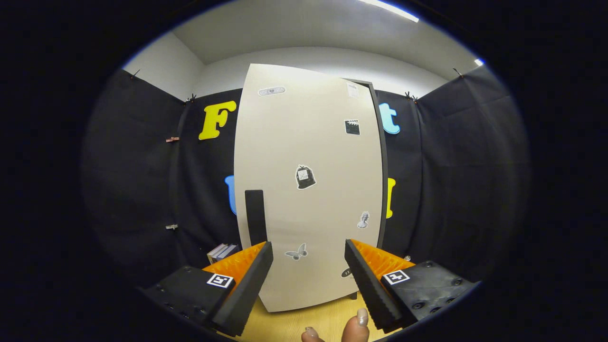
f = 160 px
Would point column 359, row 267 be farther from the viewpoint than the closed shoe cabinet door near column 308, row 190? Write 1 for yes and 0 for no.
0
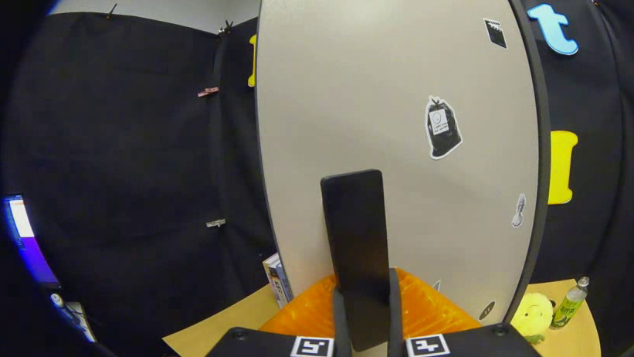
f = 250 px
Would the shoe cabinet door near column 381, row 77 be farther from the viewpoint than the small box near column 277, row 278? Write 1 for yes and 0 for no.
0
